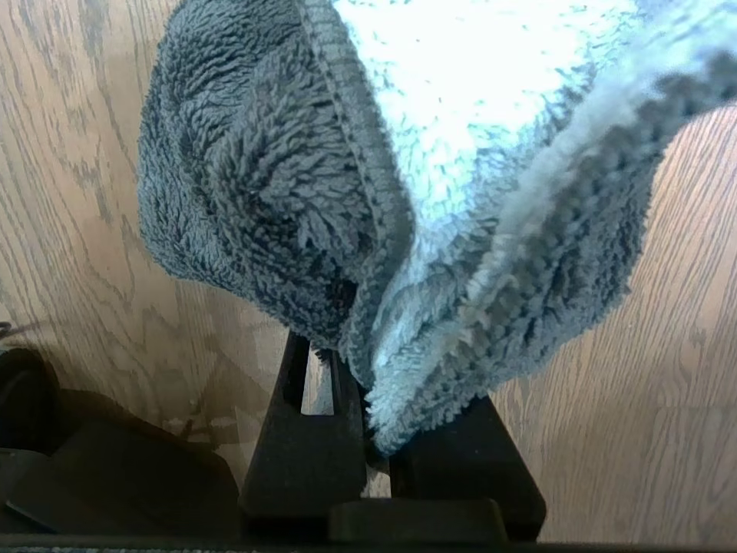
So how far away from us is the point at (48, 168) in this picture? 423 mm
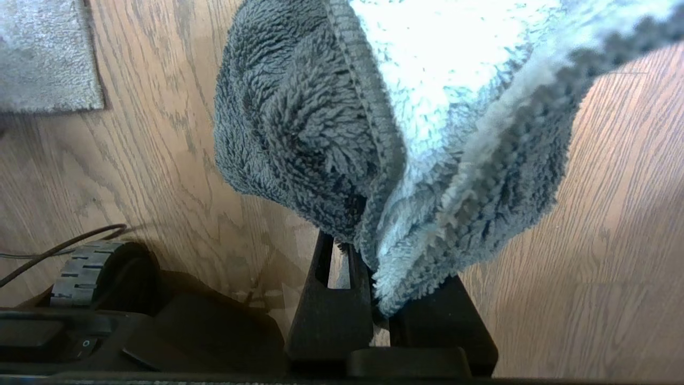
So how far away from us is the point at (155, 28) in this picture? 413 mm
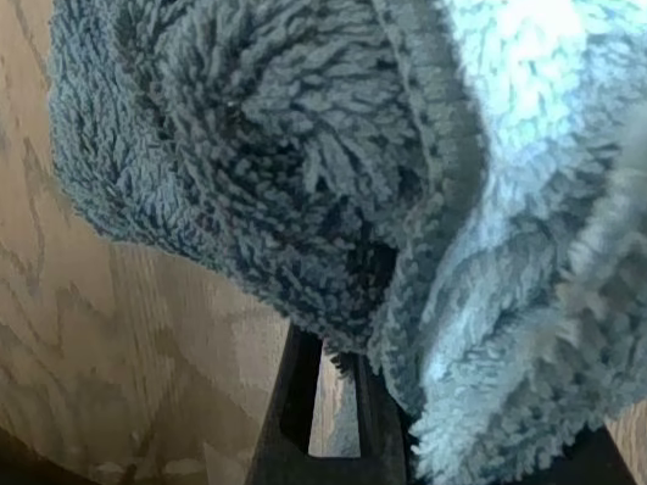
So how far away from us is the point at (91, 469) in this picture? 570 mm
